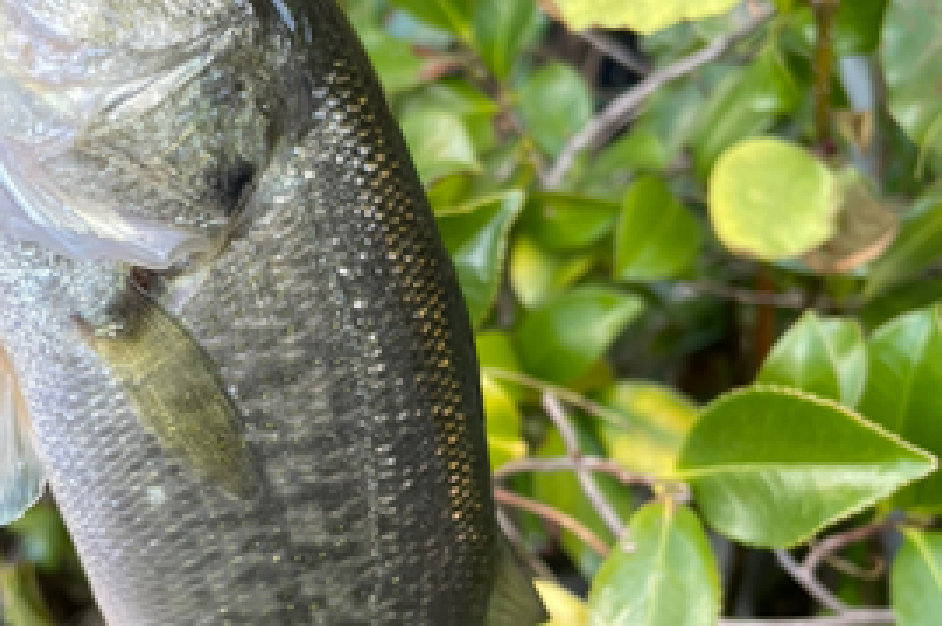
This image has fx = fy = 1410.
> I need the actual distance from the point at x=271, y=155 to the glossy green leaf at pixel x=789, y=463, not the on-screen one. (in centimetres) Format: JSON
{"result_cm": 14.2}
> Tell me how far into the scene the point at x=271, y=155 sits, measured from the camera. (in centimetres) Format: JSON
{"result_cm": 31.3}
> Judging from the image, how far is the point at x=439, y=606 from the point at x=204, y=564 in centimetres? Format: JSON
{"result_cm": 5.7}
